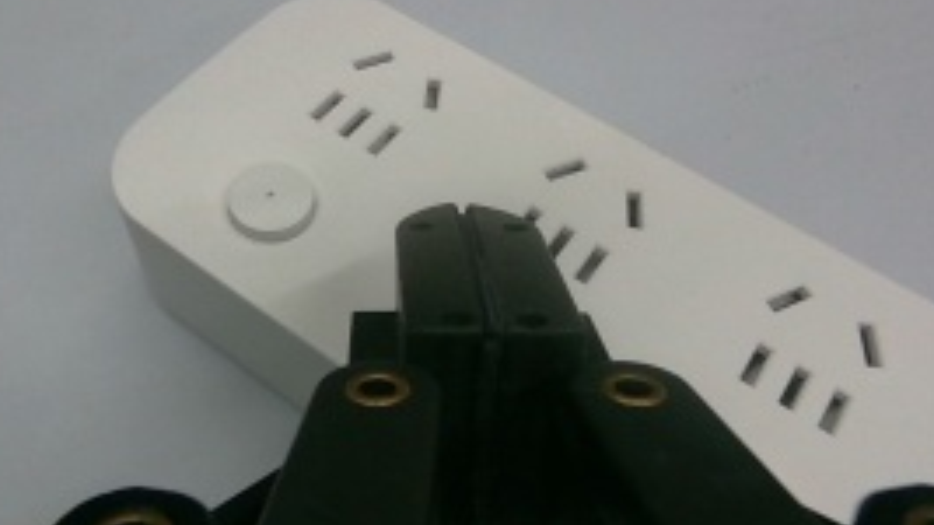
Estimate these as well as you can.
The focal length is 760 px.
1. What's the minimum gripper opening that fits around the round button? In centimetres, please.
1.4
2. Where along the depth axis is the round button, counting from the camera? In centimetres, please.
12.6
